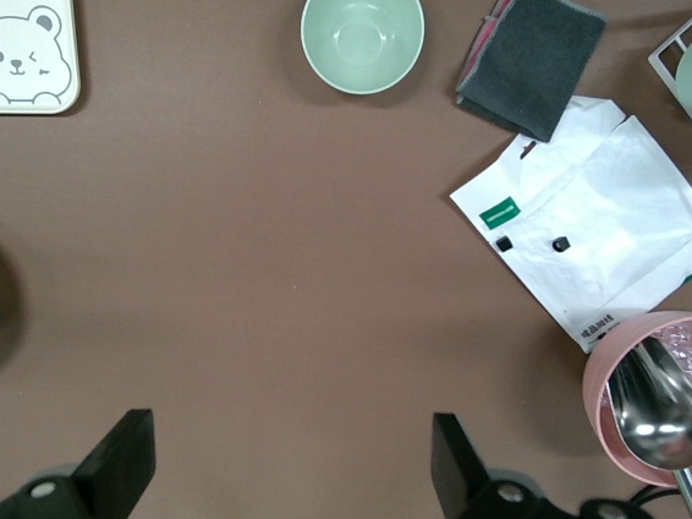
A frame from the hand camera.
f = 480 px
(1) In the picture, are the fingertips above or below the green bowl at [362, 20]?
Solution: below
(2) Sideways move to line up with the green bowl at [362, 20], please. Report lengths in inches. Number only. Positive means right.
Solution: 2.0
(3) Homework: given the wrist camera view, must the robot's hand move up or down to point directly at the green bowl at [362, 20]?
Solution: up
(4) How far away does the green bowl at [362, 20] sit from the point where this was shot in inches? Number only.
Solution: 19.3
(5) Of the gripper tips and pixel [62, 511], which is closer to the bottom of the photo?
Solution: pixel [62, 511]
